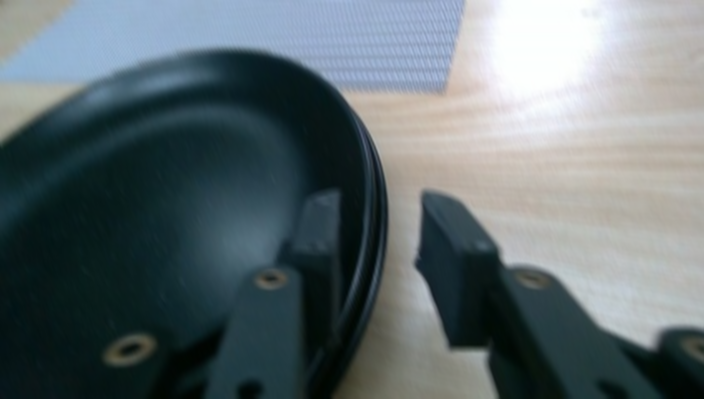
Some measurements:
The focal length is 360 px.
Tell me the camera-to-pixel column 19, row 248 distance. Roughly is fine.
roughly 18cm
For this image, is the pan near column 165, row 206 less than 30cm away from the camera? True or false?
true
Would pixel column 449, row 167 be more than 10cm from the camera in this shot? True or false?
true
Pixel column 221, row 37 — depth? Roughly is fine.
roughly 30cm
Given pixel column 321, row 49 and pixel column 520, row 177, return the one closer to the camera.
pixel column 520, row 177
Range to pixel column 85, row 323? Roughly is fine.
roughly 15cm
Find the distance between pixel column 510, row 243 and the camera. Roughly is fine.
roughly 15cm
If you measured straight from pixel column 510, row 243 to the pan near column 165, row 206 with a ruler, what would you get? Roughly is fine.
roughly 16cm
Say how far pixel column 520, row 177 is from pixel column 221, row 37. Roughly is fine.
roughly 26cm
